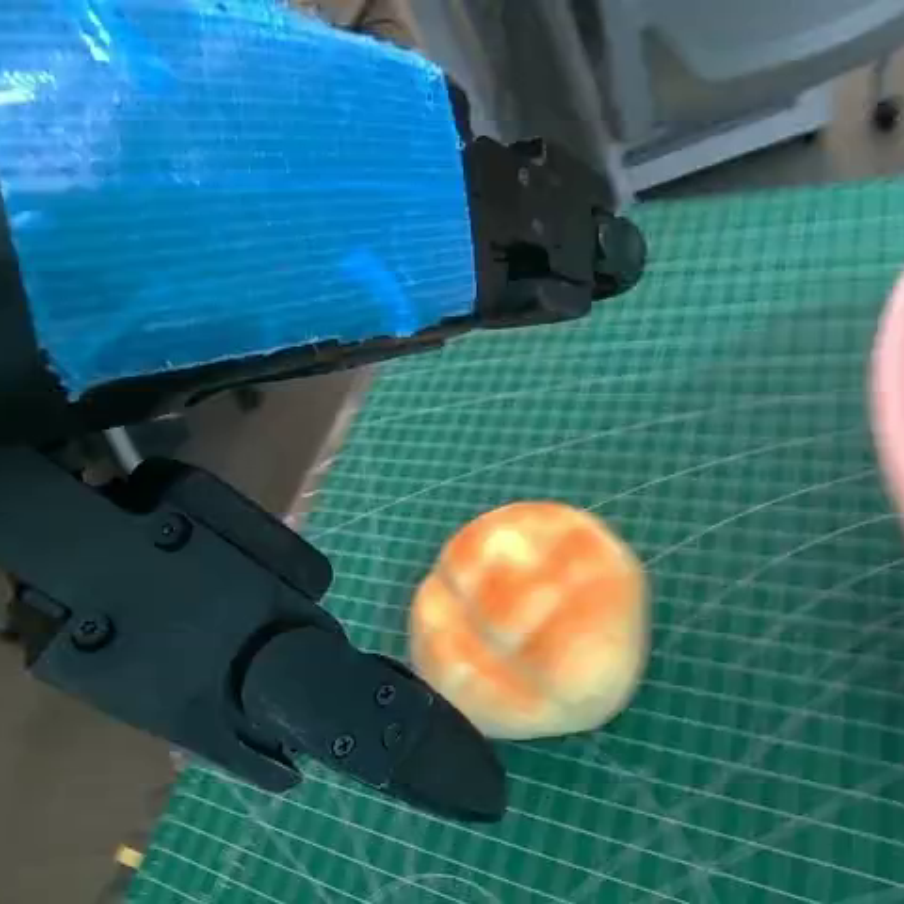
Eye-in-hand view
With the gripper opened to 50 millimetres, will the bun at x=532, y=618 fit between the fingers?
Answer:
no
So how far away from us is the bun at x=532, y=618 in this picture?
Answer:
21.7 centimetres
